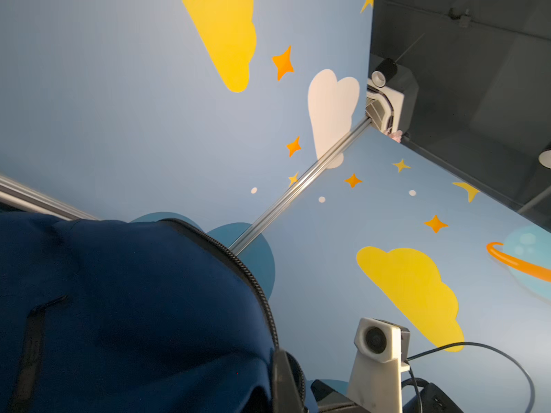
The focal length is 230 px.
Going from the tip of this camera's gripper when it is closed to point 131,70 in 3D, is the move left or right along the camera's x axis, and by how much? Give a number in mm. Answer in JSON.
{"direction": "left", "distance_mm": 241}

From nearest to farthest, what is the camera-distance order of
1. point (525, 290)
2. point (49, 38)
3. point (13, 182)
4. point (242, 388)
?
1. point (242, 388)
2. point (49, 38)
3. point (13, 182)
4. point (525, 290)

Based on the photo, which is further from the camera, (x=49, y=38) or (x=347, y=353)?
(x=347, y=353)

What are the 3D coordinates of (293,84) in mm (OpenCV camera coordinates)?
(46, -290, 619)

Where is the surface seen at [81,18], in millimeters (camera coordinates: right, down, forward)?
(-273, -246, 335)

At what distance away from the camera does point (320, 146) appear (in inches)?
32.57

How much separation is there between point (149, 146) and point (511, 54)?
2.65m

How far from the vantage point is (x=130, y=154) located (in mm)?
469

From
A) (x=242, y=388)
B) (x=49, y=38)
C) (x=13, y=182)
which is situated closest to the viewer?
(x=242, y=388)

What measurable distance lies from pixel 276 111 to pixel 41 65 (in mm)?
451

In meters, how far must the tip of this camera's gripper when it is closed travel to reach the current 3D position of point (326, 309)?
0.67

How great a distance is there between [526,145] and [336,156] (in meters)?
2.27

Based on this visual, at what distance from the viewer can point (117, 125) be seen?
1.408 feet

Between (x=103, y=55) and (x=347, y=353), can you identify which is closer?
(x=103, y=55)

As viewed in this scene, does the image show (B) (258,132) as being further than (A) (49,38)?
Yes

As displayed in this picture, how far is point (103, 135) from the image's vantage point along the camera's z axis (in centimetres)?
42.5

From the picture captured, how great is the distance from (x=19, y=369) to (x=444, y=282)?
81.3cm

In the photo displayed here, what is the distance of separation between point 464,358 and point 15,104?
1.01 m

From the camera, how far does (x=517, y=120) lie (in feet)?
6.73

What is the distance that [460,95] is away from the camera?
2.22m

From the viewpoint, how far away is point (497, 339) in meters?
0.57

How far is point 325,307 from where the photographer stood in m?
0.69

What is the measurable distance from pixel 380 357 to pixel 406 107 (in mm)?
2266

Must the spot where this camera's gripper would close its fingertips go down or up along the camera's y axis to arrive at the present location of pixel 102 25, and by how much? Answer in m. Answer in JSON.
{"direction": "up", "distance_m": 0.306}

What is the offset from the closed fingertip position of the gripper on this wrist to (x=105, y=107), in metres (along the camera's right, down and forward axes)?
(-0.293, -0.218, 0.315)

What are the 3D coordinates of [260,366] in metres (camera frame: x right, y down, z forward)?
(-0.006, 0.059, 0.087)

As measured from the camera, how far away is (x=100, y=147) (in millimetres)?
430
